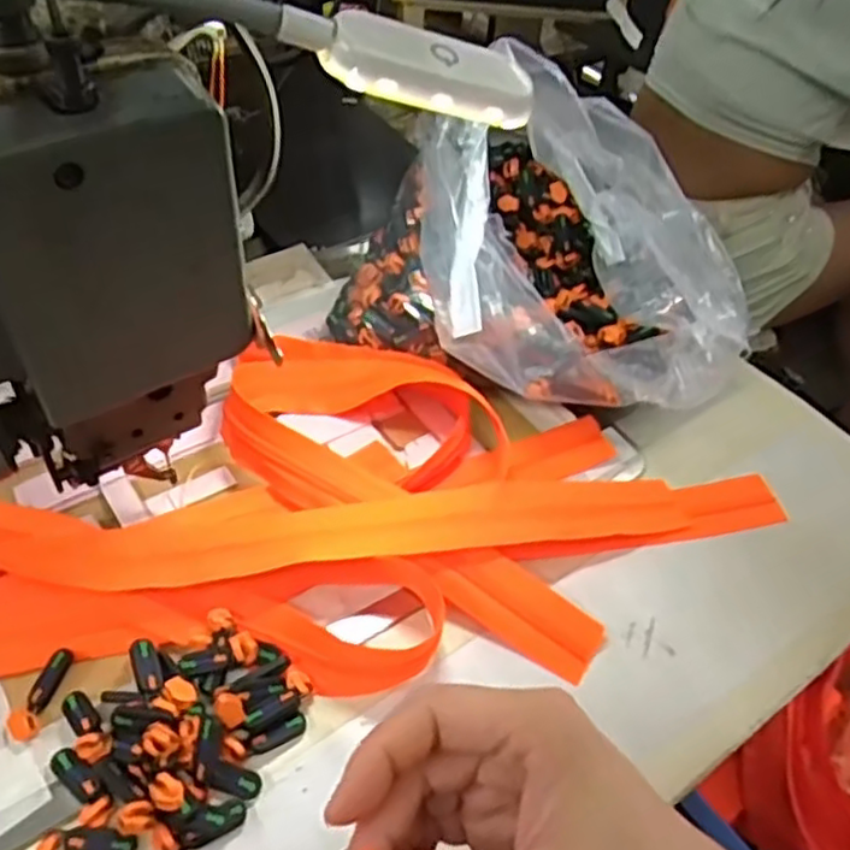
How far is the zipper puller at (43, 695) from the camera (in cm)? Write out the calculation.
Edges: (61, 649), (14, 741)
Actual size ~ 4.4 cm
Size in the image = sqrt((61 - 14)**2 + (741 - 649)**2) = 103 px
Focal length ~ 810 px
Distance = focal length * actual size / size in the image = 810 * 4.4 / 103 = 34.6 cm
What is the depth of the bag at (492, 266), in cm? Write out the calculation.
Edges: (402, 182), (748, 348)
Actual size ~ 20.6 cm
Size in the image = sqrt((748 - 402)**2 + (348 - 182)**2) = 384 px
Distance = focal length * actual size / size in the image = 810 * 20.6 / 384 = 43.5 cm
